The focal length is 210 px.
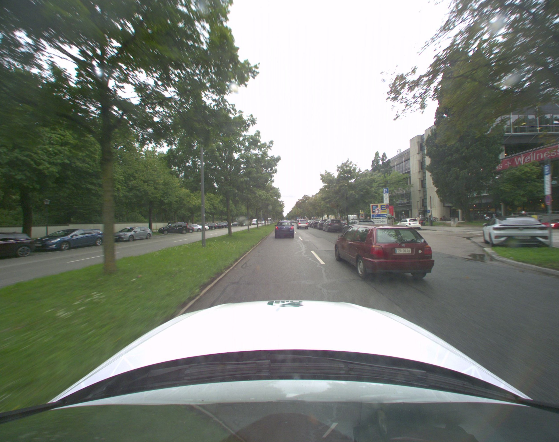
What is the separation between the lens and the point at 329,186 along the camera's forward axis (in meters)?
25.8

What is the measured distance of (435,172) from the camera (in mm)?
29392

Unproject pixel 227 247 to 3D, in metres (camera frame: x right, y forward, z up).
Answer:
(-2.56, 10.71, -1.30)

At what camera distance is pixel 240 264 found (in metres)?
7.51

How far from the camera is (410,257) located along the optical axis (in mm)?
4519

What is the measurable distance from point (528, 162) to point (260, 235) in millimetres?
38039

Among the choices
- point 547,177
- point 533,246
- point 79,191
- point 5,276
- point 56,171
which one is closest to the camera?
point 5,276

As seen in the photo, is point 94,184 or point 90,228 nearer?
point 94,184

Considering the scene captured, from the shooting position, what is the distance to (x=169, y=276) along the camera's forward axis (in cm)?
502

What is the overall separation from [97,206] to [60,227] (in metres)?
5.61

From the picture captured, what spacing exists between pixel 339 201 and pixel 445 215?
29.6 m

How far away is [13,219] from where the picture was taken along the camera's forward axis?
26.6 metres

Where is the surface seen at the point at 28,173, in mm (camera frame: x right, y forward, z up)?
(-15655, 13524, 2931)

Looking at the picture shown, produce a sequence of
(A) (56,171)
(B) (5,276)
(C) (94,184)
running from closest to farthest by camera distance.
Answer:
(B) (5,276), (A) (56,171), (C) (94,184)

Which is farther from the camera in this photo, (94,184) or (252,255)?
(94,184)

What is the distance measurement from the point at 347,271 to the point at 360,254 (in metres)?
0.94

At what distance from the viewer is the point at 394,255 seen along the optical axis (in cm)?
452

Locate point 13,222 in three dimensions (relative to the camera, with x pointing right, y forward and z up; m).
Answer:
(-32.71, 26.76, -0.20)

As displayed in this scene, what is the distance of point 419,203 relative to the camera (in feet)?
165

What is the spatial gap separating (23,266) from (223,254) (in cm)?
877

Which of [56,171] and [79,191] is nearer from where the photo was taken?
[56,171]

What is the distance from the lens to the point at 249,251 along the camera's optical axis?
33.2ft

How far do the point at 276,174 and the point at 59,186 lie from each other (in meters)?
16.8
